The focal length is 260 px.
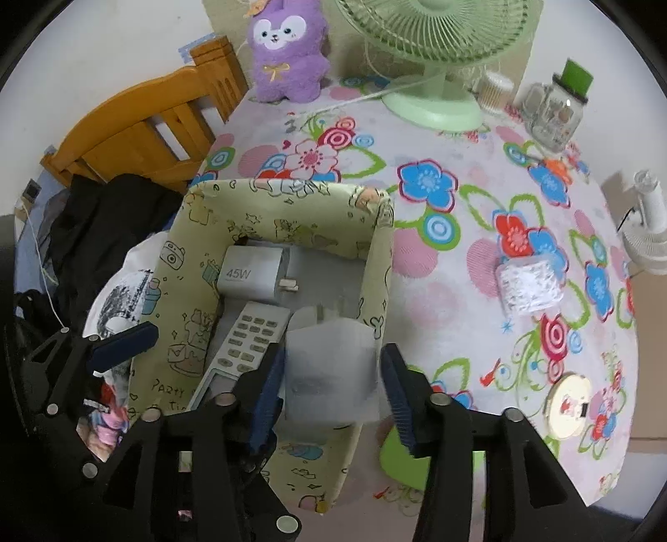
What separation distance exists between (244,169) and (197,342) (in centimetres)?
23.5

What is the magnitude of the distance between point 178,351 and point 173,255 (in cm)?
7.4

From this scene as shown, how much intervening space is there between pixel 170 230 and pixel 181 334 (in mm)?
81

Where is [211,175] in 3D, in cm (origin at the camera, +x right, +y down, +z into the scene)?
(-17.3, -15.7, 31.5)

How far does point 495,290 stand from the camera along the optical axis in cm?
22.4

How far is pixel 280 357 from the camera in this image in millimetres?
112

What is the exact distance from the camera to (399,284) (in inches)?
9.32

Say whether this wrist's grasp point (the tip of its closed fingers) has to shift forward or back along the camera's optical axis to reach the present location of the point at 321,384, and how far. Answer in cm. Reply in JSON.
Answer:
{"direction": "back", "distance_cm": 2.0}

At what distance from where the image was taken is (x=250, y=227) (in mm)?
219

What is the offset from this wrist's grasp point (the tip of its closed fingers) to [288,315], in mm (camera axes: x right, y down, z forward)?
(-37, -11, 82)

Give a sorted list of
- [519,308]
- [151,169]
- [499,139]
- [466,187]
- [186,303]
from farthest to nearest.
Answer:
[151,169] → [499,139] → [466,187] → [519,308] → [186,303]

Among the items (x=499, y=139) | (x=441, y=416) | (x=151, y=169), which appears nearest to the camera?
(x=441, y=416)

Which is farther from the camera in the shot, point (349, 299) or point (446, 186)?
point (446, 186)

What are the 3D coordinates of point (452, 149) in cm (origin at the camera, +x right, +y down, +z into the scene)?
(16.8, -18.8, 29.1)

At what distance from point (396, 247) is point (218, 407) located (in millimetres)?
219

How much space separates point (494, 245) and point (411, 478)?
0.247 m

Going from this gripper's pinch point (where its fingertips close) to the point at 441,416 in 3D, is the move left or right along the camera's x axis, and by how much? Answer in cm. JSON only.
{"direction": "right", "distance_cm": 3.3}

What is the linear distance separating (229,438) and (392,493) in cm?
20.0

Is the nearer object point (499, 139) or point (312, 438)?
point (312, 438)

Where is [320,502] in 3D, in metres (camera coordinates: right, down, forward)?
(-0.006, 0.116, 0.101)

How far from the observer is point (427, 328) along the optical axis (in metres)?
0.221

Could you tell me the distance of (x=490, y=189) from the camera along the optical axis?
0.866 feet

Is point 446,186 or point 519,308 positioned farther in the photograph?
point 446,186

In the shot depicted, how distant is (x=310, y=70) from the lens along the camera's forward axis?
30.0cm

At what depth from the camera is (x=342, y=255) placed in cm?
23.3

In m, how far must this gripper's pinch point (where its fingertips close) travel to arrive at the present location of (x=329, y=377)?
0.020

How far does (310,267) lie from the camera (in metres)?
0.241
